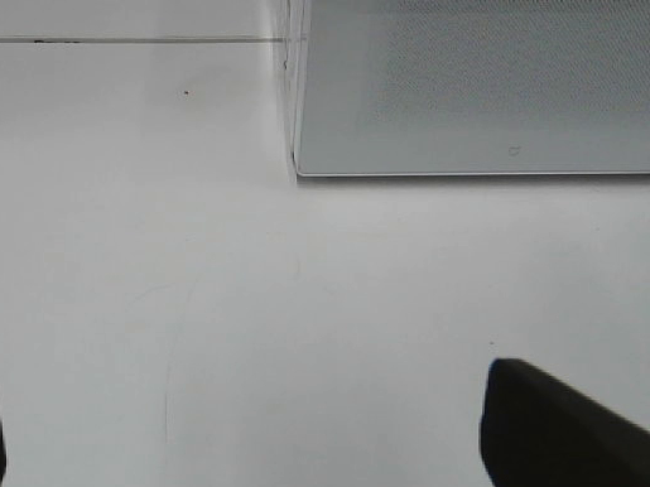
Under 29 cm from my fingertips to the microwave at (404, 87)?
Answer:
no
